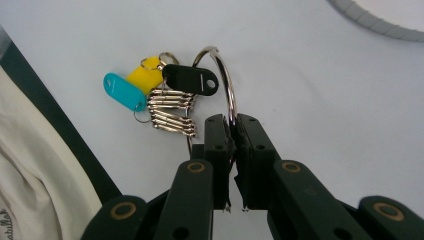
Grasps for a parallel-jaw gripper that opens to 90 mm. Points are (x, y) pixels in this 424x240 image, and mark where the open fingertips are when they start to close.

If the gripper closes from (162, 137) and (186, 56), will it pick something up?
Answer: Yes

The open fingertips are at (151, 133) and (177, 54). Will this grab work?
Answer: Yes

